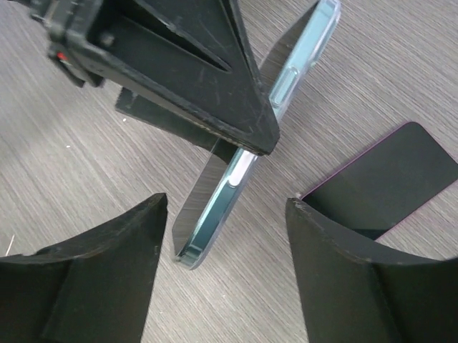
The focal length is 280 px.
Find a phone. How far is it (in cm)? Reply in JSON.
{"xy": [406, 169], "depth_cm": 26.2}
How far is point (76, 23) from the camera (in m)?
0.078
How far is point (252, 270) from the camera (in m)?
0.268
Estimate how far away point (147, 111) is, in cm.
17.7
